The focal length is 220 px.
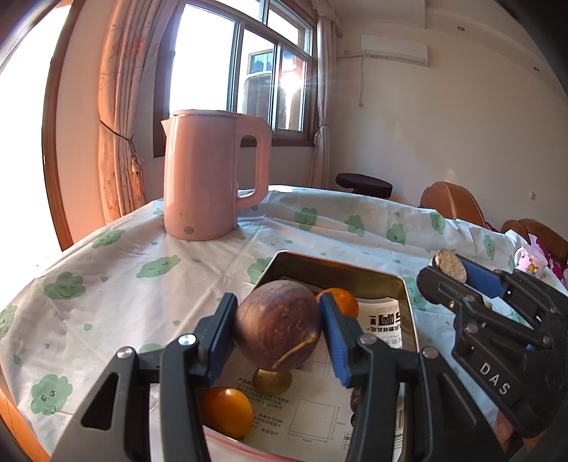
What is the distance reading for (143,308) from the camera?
20.1 centimetres

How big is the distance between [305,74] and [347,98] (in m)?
0.600

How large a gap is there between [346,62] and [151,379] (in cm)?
297.6

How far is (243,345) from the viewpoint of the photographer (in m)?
0.090

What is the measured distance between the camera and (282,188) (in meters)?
0.462

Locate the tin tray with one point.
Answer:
(408,294)

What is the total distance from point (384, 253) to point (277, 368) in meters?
0.322

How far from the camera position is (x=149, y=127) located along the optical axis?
0.770 metres

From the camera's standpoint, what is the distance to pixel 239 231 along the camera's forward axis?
1.287ft

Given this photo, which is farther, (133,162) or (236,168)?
(133,162)

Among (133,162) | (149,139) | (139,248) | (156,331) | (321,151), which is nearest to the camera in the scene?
(156,331)

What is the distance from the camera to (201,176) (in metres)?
0.315

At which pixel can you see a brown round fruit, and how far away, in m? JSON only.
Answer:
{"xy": [278, 324], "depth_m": 0.088}

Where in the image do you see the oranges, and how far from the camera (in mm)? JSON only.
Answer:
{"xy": [225, 412], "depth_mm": 98}

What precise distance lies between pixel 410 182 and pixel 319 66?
1616 mm

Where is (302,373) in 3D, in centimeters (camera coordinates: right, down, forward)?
(2.0, 10.9, 15.7)

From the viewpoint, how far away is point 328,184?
239.4 cm

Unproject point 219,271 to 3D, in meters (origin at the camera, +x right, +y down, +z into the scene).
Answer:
(-0.076, 0.037, 0.275)

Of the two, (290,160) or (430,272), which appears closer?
(430,272)

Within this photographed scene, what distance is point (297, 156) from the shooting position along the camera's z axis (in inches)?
79.46
